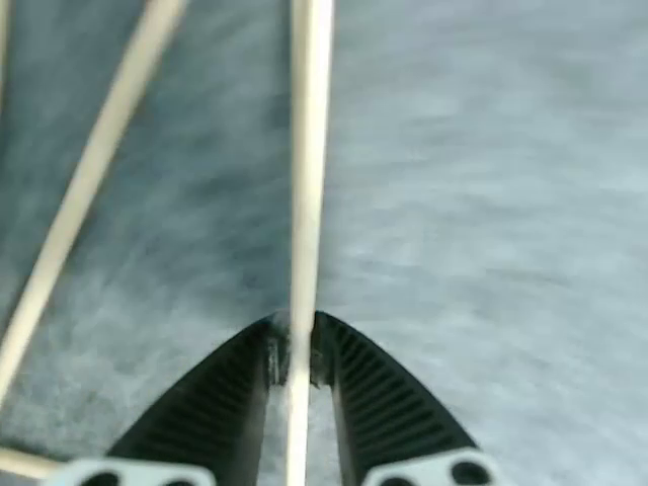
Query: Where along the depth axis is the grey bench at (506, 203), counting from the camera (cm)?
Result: 14
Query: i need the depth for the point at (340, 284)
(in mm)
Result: 143
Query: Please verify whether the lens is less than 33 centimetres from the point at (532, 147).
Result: Yep
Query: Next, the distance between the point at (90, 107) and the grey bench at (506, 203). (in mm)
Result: 124
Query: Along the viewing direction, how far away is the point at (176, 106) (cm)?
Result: 13
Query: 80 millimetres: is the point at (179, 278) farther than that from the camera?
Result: Yep
